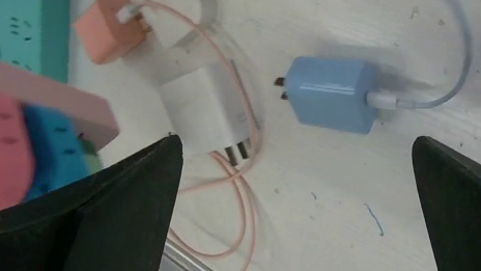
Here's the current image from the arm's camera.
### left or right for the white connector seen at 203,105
Left

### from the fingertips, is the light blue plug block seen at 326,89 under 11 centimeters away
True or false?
True

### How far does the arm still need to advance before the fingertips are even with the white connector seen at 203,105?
8.7 centimeters

